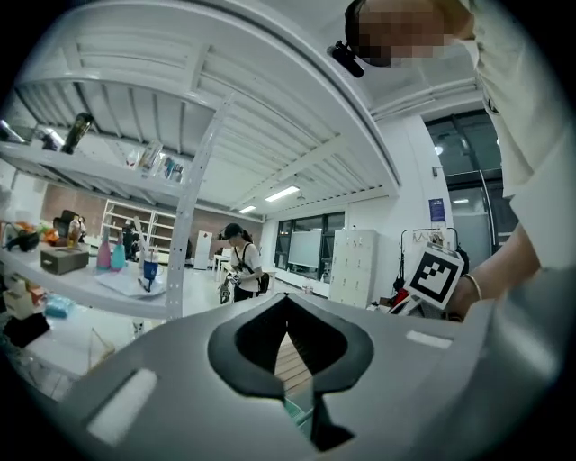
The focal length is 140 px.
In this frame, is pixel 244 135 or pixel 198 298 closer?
pixel 244 135

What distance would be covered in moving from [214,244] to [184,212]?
547.7 centimetres

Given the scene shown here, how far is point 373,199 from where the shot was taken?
3.039 meters

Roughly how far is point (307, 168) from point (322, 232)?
2.330 meters

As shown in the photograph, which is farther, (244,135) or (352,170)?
(352,170)

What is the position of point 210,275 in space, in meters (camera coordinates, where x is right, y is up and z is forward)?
(-2.670, -1.628, 4.155)

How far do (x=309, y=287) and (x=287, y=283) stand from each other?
1.425 metres

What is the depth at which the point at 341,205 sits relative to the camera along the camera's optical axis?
3801mm

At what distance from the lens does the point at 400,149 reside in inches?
98.93

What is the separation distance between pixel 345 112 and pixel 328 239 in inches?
141.55

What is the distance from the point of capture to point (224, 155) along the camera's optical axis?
231.7cm

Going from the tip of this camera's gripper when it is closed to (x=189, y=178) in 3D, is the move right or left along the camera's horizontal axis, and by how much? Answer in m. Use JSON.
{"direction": "left", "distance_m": 0.353}

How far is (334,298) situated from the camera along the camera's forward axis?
2.849 m

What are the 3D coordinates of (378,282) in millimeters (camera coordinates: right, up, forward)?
(2000, -1196, 2589)

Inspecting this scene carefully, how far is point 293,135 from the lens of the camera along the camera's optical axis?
1.799 meters

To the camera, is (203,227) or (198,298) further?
(203,227)

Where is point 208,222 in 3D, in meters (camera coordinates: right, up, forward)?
(-3.183, 0.225, 4.978)

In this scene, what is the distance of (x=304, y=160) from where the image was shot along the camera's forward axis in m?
2.221

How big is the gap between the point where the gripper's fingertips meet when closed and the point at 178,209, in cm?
47.3

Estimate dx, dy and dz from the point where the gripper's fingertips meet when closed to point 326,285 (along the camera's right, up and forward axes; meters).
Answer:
(1.090, -1.610, 3.583)

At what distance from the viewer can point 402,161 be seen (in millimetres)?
2494

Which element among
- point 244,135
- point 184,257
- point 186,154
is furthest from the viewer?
point 244,135

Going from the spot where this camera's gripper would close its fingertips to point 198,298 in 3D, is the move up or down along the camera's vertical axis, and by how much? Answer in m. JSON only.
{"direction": "down", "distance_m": 1.414}

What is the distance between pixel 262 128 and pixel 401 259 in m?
3.297

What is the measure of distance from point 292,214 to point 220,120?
4677mm

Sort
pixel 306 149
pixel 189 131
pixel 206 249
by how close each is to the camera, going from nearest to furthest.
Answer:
1. pixel 189 131
2. pixel 306 149
3. pixel 206 249

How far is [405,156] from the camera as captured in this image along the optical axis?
2.435 m
